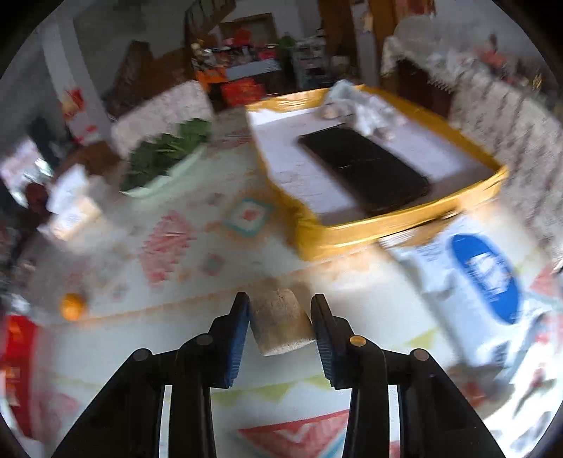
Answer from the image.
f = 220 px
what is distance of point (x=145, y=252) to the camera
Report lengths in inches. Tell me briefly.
8.0 inches.
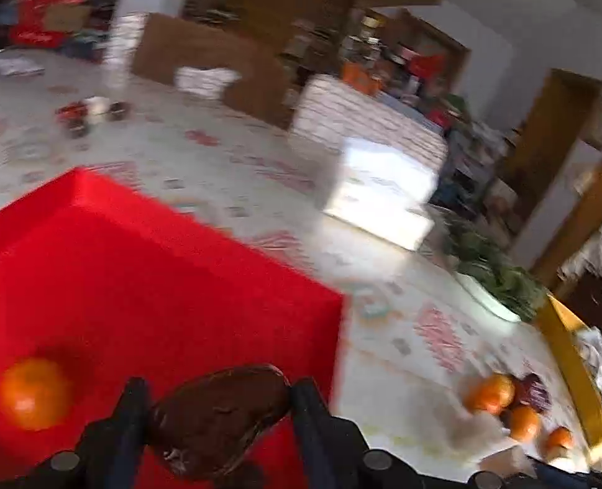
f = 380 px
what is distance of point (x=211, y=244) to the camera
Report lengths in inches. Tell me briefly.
10.7 inches.
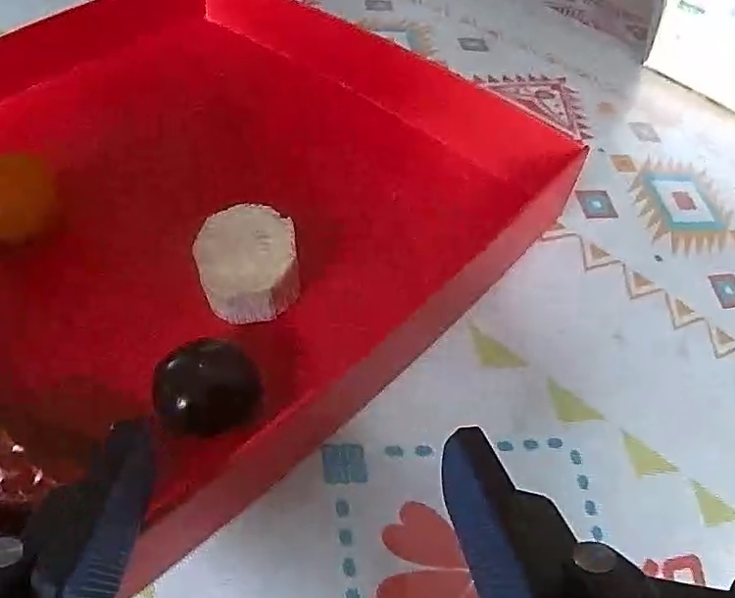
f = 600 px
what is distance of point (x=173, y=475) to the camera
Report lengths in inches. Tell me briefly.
5.7 inches.
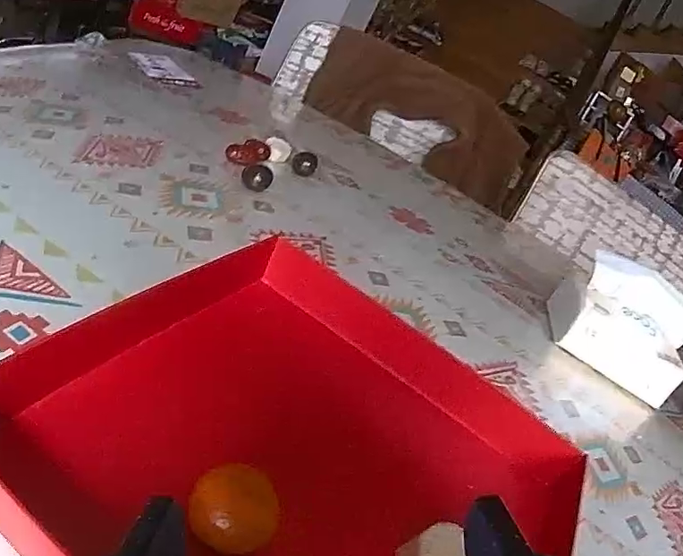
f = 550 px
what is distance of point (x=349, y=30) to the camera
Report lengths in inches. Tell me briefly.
37.6 inches.
